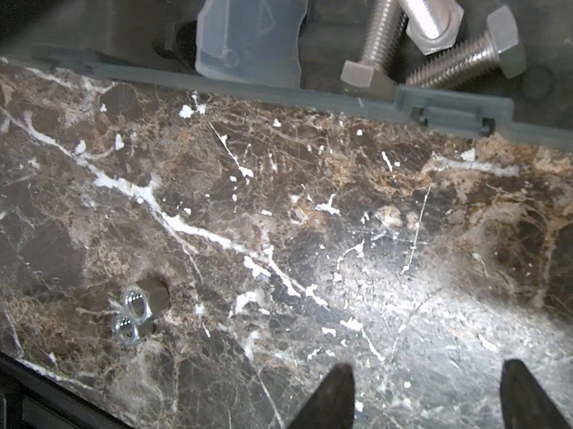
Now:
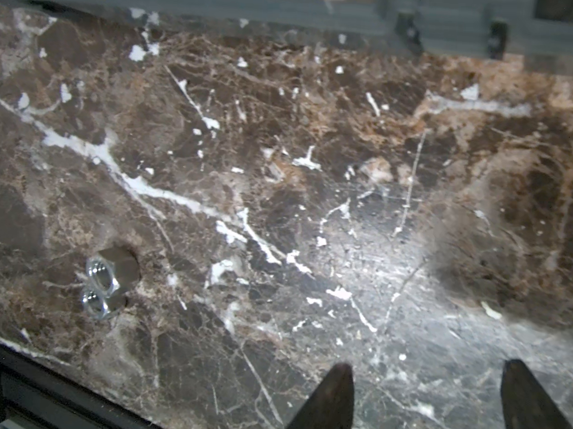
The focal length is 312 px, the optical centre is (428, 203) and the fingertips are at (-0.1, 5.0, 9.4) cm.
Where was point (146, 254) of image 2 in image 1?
[177, 285]
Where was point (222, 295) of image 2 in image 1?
[244, 324]
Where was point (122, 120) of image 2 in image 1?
[167, 166]
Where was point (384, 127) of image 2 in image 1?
[395, 180]
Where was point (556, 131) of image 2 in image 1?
[540, 189]
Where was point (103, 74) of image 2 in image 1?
[154, 127]
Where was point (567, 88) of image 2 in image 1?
[548, 154]
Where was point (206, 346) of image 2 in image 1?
[225, 372]
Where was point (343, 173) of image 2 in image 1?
[359, 218]
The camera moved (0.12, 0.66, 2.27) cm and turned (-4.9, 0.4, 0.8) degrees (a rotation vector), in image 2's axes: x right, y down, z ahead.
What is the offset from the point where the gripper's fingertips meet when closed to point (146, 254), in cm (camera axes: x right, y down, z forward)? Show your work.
In image 1: (177, 285)
Lens distortion: small
Corrected for the turn = (177, 285) rotated by (4.9, -0.4, -0.8) degrees = (179, 261)
Disparity in x = 179 - 146 = 33 px
Pixels from centre = 179 - 428 = -249 px
Depth = (focal length * move right - pixels from centre * move ahead) / disparity = (312 * 0.12 - (-249) * 2.27) / 33 = (37.44 - (-565.23)) / 33 = 602.67 / 33 = 18.3 cm
Right of the camera ~ -16.7 cm
Down from the camera ~ 2.8 cm
Offset = (right, down, depth) - fingertips = (-16.7, 2.8, 18.3) - (-0.1, 5.0, 9.4) = (-16.6, -2.2, 8.9) cm
If I closed now, would that point be between the fingertips? no
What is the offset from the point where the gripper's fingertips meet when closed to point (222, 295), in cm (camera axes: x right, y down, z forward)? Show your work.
In image 1: (244, 324)
Lens distortion: small
Corrected for the turn = (244, 324) rotated by (4.9, -0.4, -0.8) degrees = (248, 297)
Disparity in x = 248 - 222 = 26 px
Pixels from centre = 248 - 428 = -180 px
Depth = (focal length * move right - pixels from centre * move ahead) / disparity = (312 * 0.12 - (-180) * 2.27) / 26 = (37.44 - (-408.6)) / 26 = 446.04 / 26 = 17.2 cm
Right of the camera ~ -11.4 cm
Down from the camera ~ 4.8 cm
Offset = (right, down, depth) - fingertips = (-11.4, 4.8, 17.2) - (-0.1, 5.0, 9.4) = (-11.3, -0.2, 7.8) cm
If I closed now, would that point be between the fingertips? no
